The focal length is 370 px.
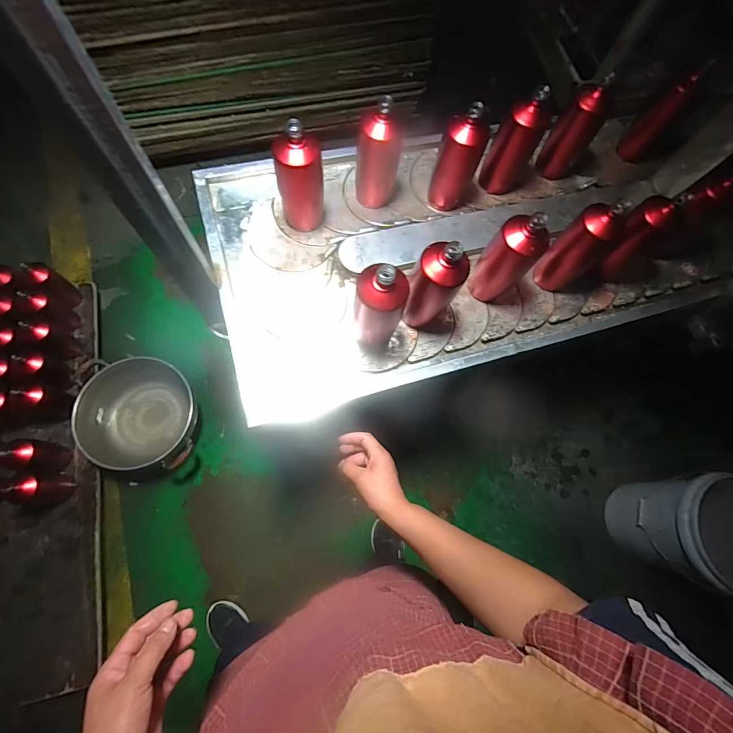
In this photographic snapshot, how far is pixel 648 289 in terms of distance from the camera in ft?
2.558

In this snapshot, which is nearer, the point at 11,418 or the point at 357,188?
the point at 357,188

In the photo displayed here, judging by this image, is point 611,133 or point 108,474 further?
point 108,474

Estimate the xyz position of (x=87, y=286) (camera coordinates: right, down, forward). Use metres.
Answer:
(-0.968, -0.278, 1.293)

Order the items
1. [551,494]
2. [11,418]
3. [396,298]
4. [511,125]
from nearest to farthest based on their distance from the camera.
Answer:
[396,298], [511,125], [11,418], [551,494]

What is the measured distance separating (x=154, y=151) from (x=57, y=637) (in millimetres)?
1577

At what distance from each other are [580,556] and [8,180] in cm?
238.3

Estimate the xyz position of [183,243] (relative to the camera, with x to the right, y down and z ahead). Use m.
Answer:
(-0.276, -0.185, 0.562)

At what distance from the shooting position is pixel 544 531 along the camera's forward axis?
4.236 ft

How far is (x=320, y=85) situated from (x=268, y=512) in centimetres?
156.2

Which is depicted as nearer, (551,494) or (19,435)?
(19,435)

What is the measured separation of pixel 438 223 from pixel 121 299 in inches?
47.58

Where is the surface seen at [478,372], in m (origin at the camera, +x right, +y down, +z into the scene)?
(0.418, 0.022, 1.389)

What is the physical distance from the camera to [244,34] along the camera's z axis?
1.192m

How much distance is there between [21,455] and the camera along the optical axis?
0.942 m

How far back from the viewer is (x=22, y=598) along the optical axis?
101.2 cm

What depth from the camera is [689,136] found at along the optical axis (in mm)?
755

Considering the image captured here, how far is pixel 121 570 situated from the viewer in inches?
43.90

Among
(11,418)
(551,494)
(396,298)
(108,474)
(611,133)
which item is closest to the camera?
(396,298)

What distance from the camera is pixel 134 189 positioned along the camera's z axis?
1.486ft

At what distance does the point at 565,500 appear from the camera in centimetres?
132.1

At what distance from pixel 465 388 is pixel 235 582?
3.264ft

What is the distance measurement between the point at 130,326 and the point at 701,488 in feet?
6.191
